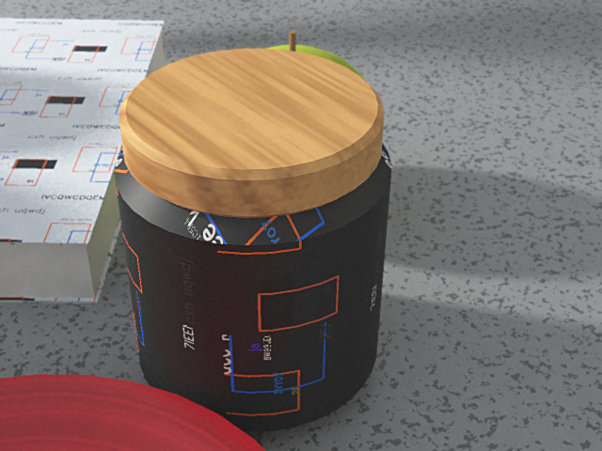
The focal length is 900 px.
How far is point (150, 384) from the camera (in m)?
0.290
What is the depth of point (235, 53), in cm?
28.1
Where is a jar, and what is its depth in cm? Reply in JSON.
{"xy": [255, 232], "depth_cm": 23.5}
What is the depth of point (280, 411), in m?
0.273
